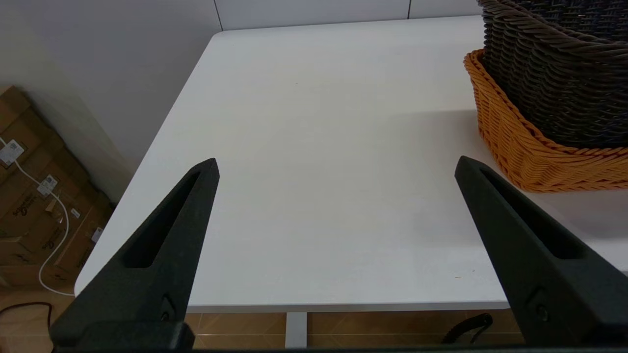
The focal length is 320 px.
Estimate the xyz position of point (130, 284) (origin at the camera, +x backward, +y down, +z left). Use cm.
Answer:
(-6.9, 2.3, 4.2)

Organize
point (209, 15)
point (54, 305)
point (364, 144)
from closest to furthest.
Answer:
point (364, 144) < point (209, 15) < point (54, 305)

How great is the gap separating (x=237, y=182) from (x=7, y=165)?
2.433ft

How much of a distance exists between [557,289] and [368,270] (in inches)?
8.86

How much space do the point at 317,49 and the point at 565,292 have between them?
23.30 inches

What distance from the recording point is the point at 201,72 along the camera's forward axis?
0.552 meters

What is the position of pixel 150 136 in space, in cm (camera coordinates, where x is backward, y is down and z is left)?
(-85.1, -12.1, 45.5)

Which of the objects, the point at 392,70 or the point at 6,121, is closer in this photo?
the point at 392,70

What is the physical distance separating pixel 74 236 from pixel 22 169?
24.6cm

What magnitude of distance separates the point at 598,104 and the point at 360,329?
79.7 centimetres

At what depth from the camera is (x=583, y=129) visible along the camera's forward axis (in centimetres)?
28.2

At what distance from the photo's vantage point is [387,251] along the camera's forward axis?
0.300 meters

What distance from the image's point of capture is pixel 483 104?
375 mm

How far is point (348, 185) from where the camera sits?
361 millimetres

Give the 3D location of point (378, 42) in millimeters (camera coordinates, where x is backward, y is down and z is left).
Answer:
(-598, -263, -113)

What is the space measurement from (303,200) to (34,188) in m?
0.853

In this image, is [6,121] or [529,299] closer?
[529,299]

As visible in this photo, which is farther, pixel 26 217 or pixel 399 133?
pixel 26 217

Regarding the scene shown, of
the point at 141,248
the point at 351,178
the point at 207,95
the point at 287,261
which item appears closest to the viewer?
the point at 141,248

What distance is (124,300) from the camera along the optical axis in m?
0.066

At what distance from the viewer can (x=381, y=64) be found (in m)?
0.541

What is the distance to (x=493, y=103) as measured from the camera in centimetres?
34.3

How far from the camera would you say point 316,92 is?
0.492 meters
